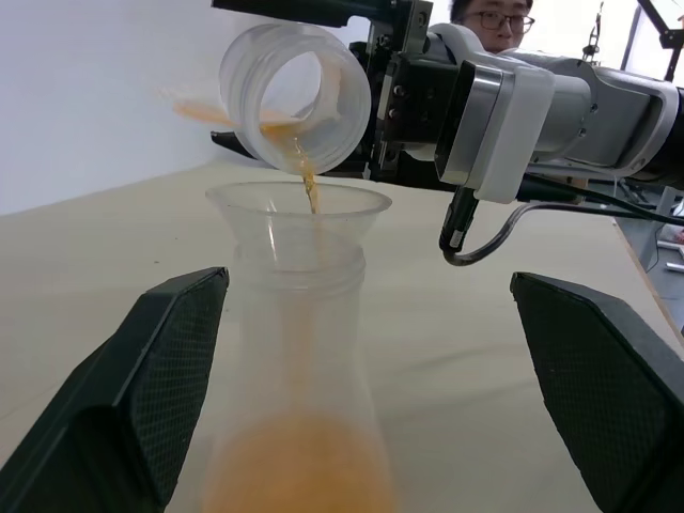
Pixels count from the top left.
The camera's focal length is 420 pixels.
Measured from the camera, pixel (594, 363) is 0.07 m away.
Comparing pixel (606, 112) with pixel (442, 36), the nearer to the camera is pixel (442, 36).
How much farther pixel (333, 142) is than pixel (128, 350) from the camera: 0.11 m.
